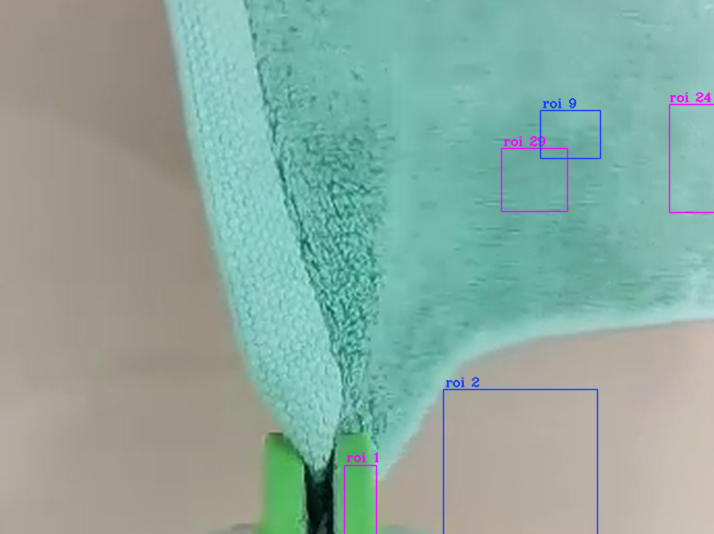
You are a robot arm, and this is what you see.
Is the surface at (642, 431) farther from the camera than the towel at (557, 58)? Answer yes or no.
yes
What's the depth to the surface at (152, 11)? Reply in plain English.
It's about 21.6 centimeters away.
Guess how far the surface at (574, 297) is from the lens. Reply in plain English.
About 28.8 centimeters.
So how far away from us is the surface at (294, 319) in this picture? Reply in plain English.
13.3 centimeters or so.
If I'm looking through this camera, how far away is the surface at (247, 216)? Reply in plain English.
Close to 13.4 centimeters.
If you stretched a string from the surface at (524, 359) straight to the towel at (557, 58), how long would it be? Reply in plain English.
It comes to 11.6 centimeters.
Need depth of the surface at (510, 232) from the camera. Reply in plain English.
Looks like 27.0 centimeters.
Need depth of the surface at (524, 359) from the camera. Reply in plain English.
That's 29.2 centimeters.
